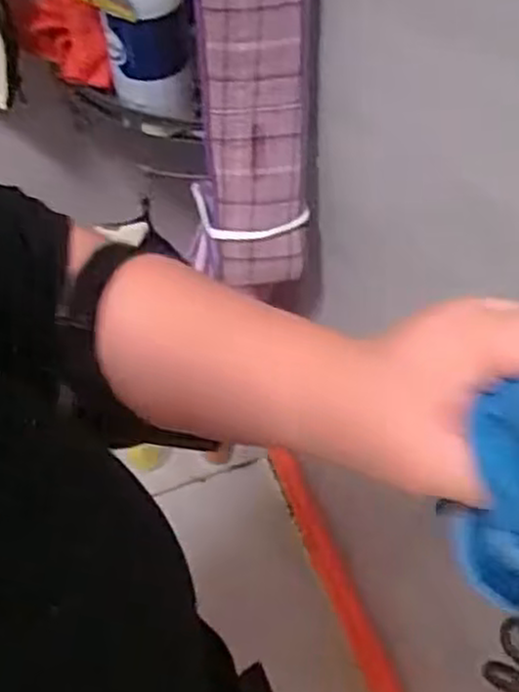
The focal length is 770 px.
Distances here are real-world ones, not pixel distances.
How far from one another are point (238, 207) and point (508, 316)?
480 mm

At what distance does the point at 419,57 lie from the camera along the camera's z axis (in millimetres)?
516

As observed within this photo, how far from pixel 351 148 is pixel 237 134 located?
0.103m

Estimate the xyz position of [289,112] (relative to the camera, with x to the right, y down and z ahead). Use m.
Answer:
(0.026, -0.196, 0.656)

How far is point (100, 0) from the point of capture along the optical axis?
65.8cm

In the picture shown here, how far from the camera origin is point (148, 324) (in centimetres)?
33.7

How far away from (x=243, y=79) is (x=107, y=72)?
0.507ft

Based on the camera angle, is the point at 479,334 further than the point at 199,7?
No

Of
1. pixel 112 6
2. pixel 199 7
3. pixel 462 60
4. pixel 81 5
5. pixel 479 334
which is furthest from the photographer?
pixel 81 5

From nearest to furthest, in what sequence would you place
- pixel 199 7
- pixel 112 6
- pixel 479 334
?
pixel 479 334 → pixel 199 7 → pixel 112 6

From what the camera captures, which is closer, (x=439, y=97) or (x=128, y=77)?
(x=439, y=97)

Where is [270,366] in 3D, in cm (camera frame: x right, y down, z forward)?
(0.4, 0.8, 31.7)

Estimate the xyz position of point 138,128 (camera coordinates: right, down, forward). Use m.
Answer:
(-0.117, -0.210, 0.754)

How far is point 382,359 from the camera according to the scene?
11.11 inches

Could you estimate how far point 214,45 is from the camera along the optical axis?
2.001ft

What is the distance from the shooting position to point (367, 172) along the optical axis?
636 mm

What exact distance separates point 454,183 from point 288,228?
173 millimetres

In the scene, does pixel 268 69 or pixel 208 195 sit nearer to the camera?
pixel 268 69

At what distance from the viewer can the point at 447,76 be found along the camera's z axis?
515 mm

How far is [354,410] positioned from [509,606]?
0.102 m

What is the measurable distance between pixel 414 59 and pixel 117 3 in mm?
271

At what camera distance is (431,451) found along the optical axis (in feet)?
0.898

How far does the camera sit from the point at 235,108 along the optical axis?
2.131ft
